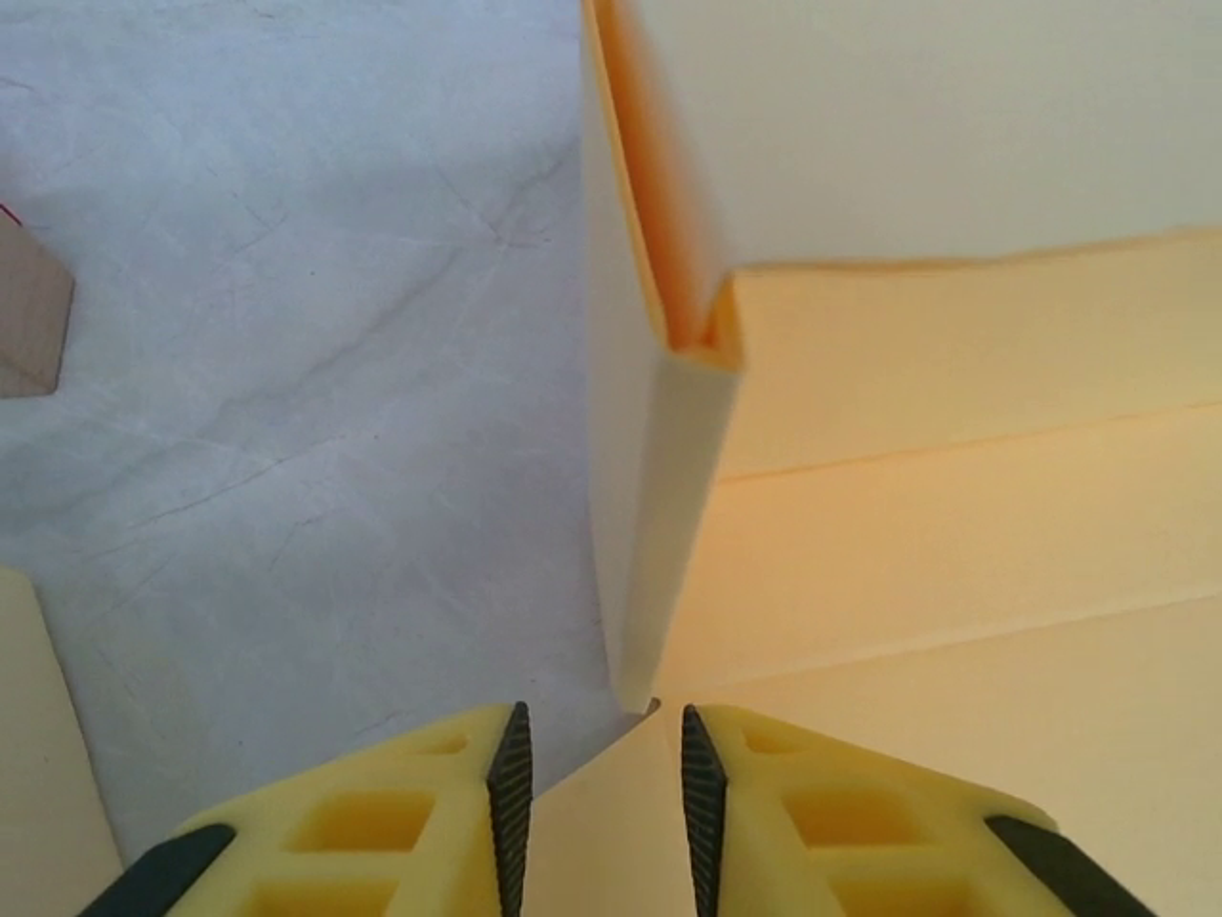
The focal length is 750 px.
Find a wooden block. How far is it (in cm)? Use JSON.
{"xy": [35, 285], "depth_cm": 15.4}
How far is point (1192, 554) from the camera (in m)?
0.149
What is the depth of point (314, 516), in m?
0.149
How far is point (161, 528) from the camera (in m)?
0.147
